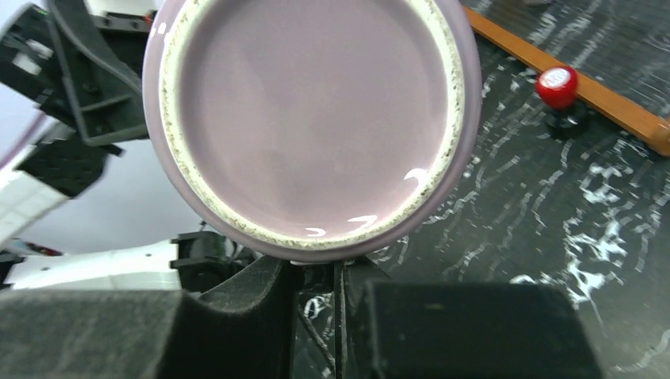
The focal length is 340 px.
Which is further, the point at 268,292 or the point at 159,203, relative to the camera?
the point at 159,203

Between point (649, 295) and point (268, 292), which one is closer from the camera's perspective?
point (268, 292)

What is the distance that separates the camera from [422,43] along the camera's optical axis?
0.281 ft

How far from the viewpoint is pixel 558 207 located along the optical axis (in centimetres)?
34.0

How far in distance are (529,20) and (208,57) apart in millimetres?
542

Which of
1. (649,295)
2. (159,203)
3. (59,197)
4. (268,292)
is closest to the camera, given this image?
(268,292)

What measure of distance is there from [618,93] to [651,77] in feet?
0.093

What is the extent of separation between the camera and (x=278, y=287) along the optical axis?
8.3 cm

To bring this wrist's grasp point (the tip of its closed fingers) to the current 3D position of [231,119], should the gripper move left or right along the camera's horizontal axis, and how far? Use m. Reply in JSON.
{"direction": "left", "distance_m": 0.019}

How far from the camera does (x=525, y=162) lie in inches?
15.12

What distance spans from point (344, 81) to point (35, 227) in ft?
2.625

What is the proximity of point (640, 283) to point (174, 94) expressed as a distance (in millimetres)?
356

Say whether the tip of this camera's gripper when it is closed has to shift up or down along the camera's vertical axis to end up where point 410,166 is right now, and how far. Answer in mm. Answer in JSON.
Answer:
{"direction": "up", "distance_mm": 25}

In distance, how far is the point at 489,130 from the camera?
0.436 metres

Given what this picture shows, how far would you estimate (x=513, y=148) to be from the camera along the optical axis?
401 millimetres

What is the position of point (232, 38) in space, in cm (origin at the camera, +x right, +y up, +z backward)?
(-2.6, 3.9, -8.5)

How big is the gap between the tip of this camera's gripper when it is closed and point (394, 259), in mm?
303

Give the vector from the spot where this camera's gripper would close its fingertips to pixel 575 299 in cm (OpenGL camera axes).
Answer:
(21.6, -7.5, -14.5)

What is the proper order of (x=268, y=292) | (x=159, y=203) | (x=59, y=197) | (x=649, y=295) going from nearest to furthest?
(x=268, y=292) < (x=649, y=295) < (x=59, y=197) < (x=159, y=203)

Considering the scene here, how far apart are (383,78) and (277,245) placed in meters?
0.053

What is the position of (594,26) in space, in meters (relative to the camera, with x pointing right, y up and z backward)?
(0.315, 0.203, -0.412)

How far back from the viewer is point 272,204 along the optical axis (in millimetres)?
95

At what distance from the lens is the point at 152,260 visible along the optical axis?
46.5cm

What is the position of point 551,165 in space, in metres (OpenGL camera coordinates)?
(0.231, 0.030, -0.365)

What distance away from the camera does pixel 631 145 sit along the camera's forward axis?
1.064ft

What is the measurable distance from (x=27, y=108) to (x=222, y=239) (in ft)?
1.379

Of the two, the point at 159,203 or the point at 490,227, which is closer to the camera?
the point at 490,227
